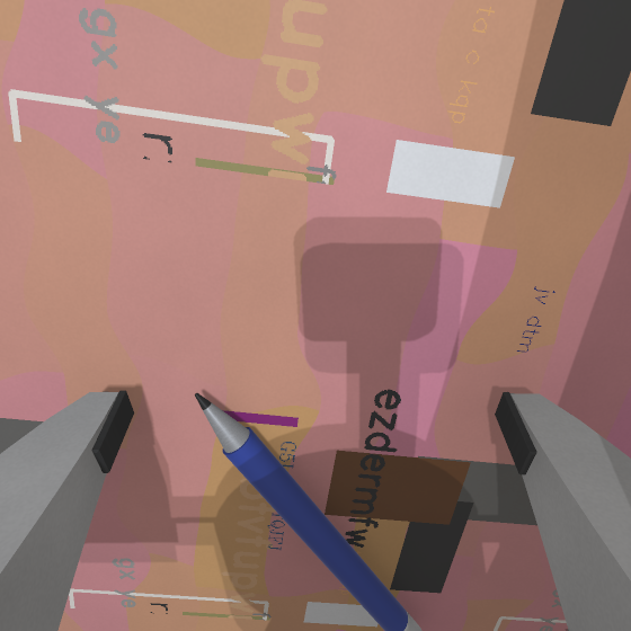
Looking at the surface at [69, 178] and the pen at pixel [305, 518], the one further back is the pen at pixel [305, 518].
The surface at [622, 346] lies at roughly 122 millimetres from the camera.
Measured from the camera, the surface at [234, 276] is 111 millimetres away.
Seen from the camera, the surface at [95, 73] lies at a depth of 93 millimetres.
The direct distance between the pen at pixel [305, 518] and the surface at [95, 73] works out to 125 millimetres.
The camera's distance to the surface at [301, 341] comes out to 119 millimetres.
